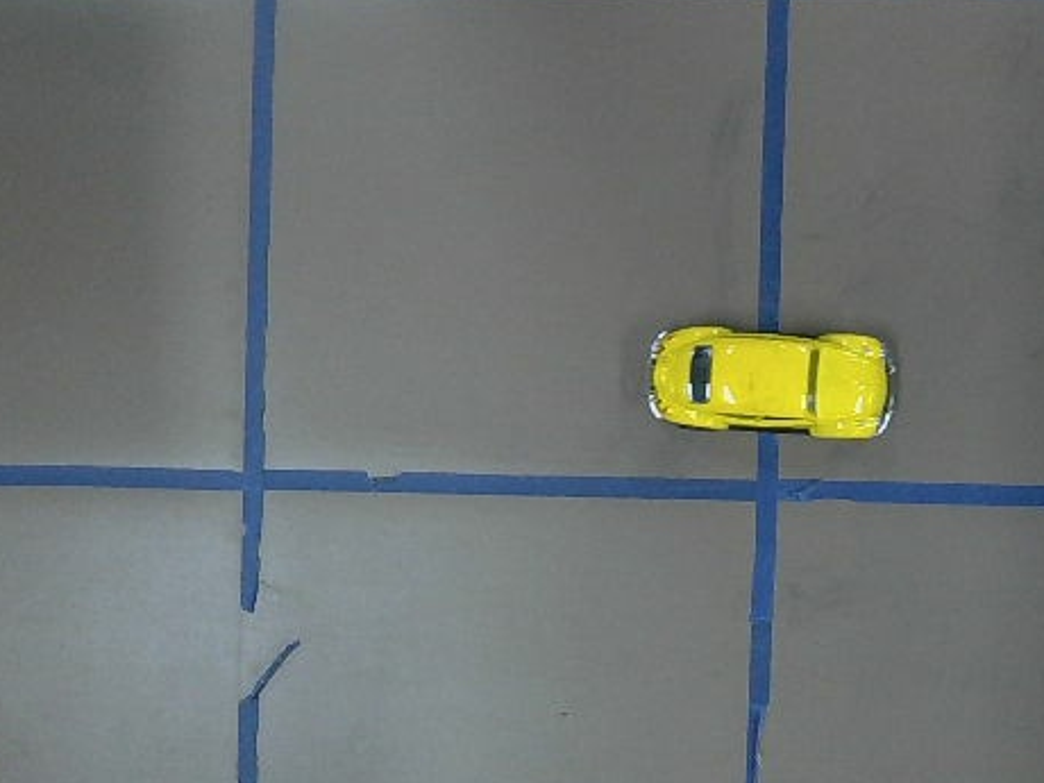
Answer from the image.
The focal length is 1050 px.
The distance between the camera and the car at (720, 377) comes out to 48.2 centimetres.
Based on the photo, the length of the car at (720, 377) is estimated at 11.2 centimetres.
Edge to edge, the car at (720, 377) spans 4.3 centimetres.
